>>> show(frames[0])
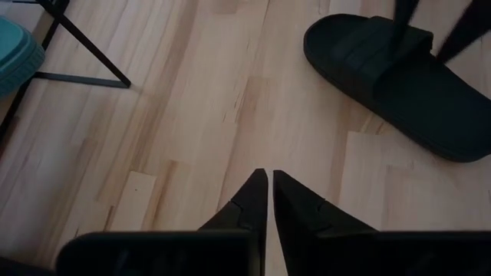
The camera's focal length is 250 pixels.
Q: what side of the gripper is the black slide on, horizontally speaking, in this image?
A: right
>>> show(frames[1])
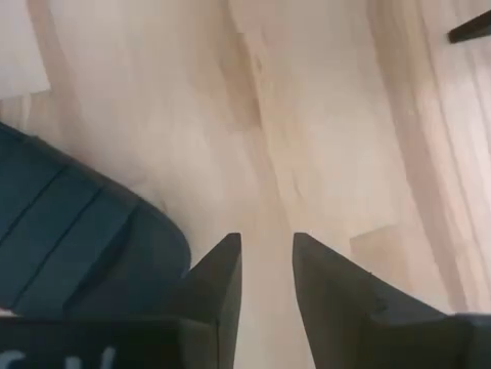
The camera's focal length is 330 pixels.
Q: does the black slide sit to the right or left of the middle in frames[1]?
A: left
